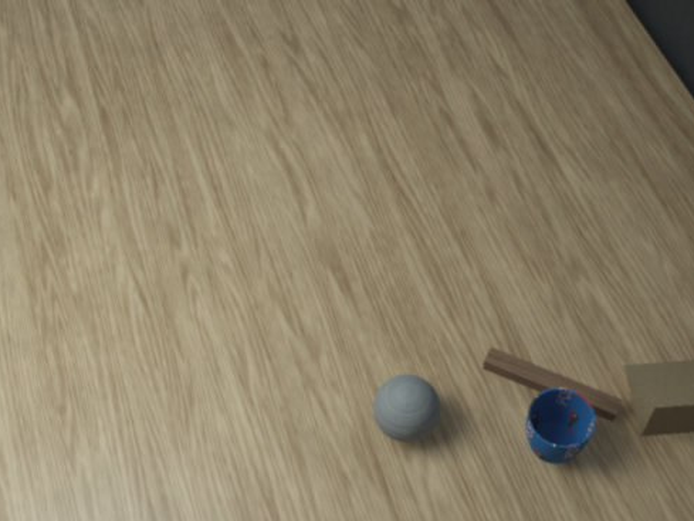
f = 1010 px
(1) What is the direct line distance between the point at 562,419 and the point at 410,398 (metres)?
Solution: 0.164
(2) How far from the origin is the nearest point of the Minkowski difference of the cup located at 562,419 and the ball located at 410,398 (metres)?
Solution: 0.083
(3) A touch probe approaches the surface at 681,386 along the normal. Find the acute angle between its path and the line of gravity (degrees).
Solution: 37
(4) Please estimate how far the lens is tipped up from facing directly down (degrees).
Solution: 36
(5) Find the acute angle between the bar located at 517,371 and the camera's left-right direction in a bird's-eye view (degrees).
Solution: 27
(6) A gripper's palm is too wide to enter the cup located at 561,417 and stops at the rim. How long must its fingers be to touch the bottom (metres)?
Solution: 0.052
